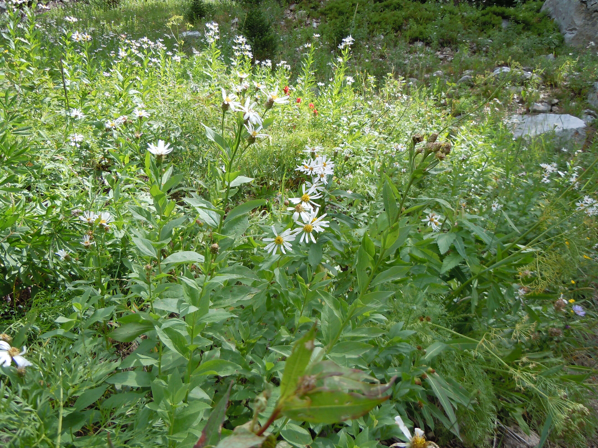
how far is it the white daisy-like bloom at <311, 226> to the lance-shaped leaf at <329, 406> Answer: Around 31.2cm
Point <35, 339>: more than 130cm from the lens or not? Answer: No
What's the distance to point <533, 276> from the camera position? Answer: Around 62.4cm
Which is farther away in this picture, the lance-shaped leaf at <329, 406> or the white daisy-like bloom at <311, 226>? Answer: The white daisy-like bloom
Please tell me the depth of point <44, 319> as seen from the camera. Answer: Around 54.9cm
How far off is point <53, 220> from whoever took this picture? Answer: Around 60.4cm
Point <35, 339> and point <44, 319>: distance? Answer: Around 2.9cm
